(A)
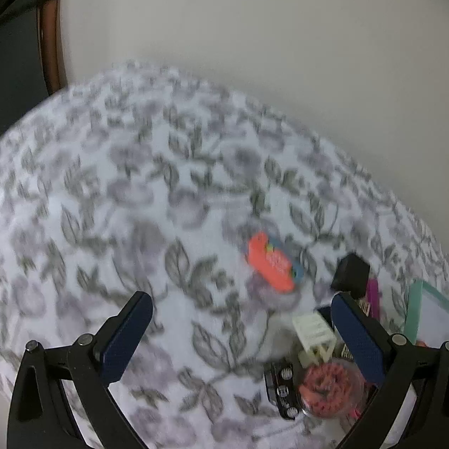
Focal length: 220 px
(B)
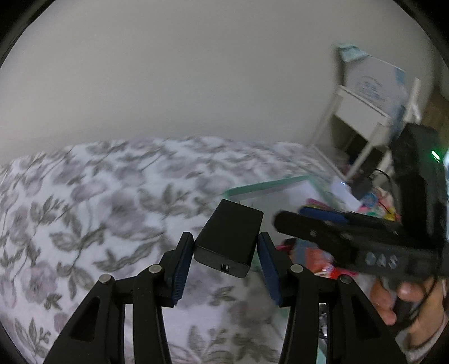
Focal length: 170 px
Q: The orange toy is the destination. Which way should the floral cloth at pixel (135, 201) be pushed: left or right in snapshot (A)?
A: right
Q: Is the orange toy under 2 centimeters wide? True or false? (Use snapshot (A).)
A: False.
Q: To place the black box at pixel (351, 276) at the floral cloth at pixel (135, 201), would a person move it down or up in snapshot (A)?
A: up
